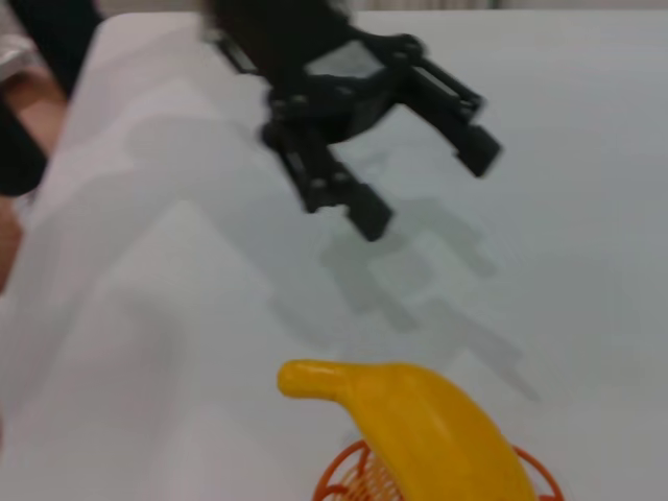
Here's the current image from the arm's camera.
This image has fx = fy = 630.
what is distance of the spot at pixel (605, 245) to the camera
Give it in m. No need to be exact. Just the number. 0.43
The spot at pixel (426, 223) closer than 0.2 meters to the lens? Return a boolean. false
Which object lies further away from the lens, the spot at pixel (39, 326) or the spot at pixel (580, 485)? spot at pixel (39, 326)
Next: the spot at pixel (562, 423) or the spot at pixel (637, 16), which is closer to the camera? spot at pixel (562, 423)
